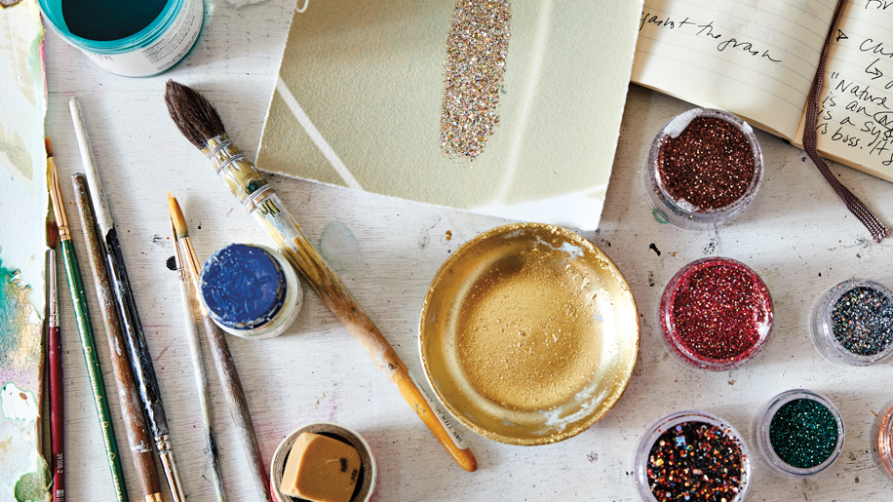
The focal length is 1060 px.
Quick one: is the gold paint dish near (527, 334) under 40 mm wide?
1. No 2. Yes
1. No
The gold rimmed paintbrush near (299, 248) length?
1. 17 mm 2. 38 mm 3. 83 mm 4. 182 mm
4. 182 mm
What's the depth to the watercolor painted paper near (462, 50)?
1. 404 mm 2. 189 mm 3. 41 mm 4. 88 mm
1. 404 mm
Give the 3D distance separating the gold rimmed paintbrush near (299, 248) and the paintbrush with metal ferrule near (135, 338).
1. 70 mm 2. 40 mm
1. 70 mm
